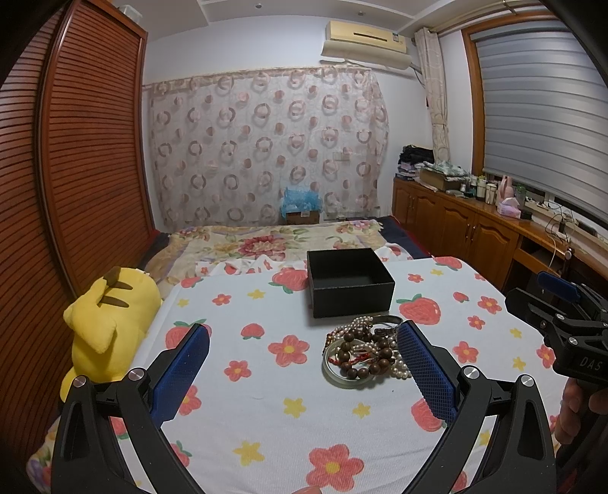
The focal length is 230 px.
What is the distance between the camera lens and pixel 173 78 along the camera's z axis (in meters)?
1.461

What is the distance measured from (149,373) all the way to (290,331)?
281 mm

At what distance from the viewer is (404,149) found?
6.734 feet

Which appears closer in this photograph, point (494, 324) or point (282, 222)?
point (494, 324)

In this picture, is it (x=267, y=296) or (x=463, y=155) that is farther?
(x=463, y=155)

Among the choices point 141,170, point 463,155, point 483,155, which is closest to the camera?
point 141,170

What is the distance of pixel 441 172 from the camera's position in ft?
4.852

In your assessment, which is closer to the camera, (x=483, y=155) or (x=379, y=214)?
(x=483, y=155)

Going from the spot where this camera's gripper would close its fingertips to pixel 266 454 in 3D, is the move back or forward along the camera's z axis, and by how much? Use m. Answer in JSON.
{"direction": "forward", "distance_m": 0.039}

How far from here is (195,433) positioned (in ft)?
0.595

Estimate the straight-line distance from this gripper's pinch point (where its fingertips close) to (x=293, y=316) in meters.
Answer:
0.243

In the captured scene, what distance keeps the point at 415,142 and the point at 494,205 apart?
1.157 meters

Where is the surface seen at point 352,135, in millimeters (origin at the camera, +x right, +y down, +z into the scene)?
(464, -1178, 1979)

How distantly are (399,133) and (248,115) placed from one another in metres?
1.507

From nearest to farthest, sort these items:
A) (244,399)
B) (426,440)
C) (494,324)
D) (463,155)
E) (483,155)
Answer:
(426,440), (244,399), (494,324), (483,155), (463,155)

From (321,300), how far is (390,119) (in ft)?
7.654

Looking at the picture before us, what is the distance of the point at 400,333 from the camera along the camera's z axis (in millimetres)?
107

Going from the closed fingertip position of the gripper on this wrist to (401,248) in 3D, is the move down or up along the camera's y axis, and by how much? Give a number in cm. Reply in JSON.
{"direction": "up", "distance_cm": 8.5}

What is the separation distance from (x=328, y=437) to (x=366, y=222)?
152.4 cm

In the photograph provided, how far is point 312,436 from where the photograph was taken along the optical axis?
0.190 m

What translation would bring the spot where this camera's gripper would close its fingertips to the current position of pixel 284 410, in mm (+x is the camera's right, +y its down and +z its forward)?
(-21, 134, 89)

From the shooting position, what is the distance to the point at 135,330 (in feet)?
1.612

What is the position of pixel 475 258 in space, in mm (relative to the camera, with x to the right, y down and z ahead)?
(1153, 3, 1266)

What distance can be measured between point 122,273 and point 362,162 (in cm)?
214.2

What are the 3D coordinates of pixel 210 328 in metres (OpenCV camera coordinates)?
(-0.147, 0.111, 0.338)

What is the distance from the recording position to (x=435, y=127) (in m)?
1.710

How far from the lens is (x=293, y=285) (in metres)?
0.444
